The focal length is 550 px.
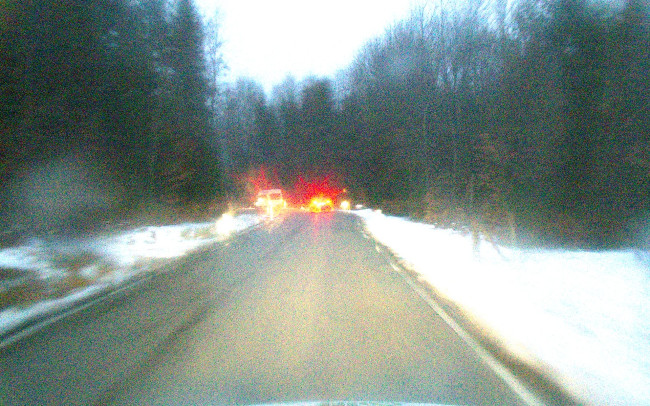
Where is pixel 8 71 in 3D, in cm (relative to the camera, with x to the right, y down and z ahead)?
(-1480, -562, 2514)

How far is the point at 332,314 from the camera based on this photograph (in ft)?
23.4

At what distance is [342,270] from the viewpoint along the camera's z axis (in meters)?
11.4

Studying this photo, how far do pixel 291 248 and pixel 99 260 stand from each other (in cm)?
538

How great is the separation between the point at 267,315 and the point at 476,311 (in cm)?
290

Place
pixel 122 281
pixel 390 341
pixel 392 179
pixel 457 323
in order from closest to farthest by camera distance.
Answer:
1. pixel 390 341
2. pixel 457 323
3. pixel 122 281
4. pixel 392 179

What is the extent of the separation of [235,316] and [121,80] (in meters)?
27.6

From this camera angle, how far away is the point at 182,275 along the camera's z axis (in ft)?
37.9

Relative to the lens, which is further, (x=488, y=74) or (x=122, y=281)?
(x=488, y=74)

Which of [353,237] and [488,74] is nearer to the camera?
[353,237]

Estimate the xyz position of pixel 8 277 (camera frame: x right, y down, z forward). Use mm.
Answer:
(-6060, 1410, 10308)

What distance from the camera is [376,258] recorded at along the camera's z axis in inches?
564

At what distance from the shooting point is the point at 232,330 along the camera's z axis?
6.28m

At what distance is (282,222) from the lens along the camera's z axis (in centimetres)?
3982

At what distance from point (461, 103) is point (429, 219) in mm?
6938

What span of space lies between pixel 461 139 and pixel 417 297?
25.8 meters

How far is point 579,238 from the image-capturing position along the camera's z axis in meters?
23.0

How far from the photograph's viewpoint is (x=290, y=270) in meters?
11.6

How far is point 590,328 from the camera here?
6977mm

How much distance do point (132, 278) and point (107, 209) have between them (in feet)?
46.2

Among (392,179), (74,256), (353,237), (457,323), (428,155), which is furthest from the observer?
(392,179)

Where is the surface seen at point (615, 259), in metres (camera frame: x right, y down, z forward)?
(9.38, 1.87, 17.96)

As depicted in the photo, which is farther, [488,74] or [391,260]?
[488,74]
